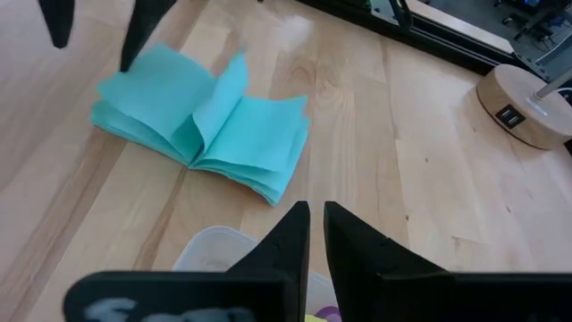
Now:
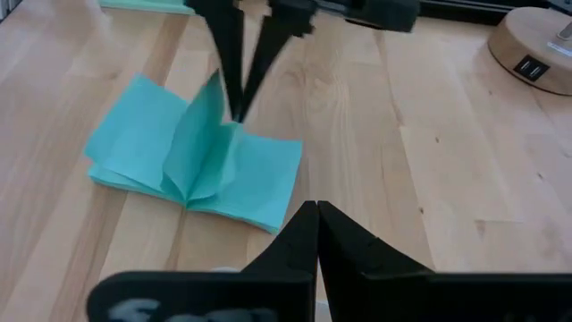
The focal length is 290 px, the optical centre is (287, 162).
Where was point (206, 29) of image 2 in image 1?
[227, 8]
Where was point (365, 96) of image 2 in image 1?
[368, 106]
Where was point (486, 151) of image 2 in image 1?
[467, 178]
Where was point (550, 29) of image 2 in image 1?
[529, 88]
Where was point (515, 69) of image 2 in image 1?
[496, 114]
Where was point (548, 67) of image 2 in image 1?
[524, 118]
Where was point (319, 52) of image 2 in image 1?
[331, 58]
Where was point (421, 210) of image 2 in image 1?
[406, 217]
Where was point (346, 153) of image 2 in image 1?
[345, 152]
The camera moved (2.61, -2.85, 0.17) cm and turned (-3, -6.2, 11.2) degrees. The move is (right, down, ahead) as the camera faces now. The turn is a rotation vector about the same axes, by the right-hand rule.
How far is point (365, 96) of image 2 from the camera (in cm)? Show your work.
Same point in image 1: (368, 106)
Lens distortion: small
Without the rotation = (368, 106) rotated by (3, 6.2, -11.2) degrees = (389, 69)
Parallax in y = 69 − 96 = -27 px
Pixels from centre = 69 − 162 = -93 px
Depth = (focal length × move down − pixels from centre × move ahead) ÷ parallax = (290 × (-2.85) − (-93) × 0.17) ÷ (-27) = (-826.5 − (-15.81)) ÷ (-27) = -810.69 ÷ (-27) = 30.0 cm
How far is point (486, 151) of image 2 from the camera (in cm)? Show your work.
Same point in image 1: (467, 178)
Lens distortion: small
Without the rotation = (467, 178) rotated by (3, 6.2, -11.2) degrees = (512, 122)
Parallax in y = 122 − 151 = -29 px
Pixels from centre = 122 − 162 = -40 px
Depth = (focal length × move down − pixels from centre × move ahead) ÷ parallax = (290 × (-2.85) − (-40) × 0.17) ÷ (-29) = (-826.5 − (-6.8)) ÷ (-29) = -819.7 ÷ (-29) = 28.3 cm
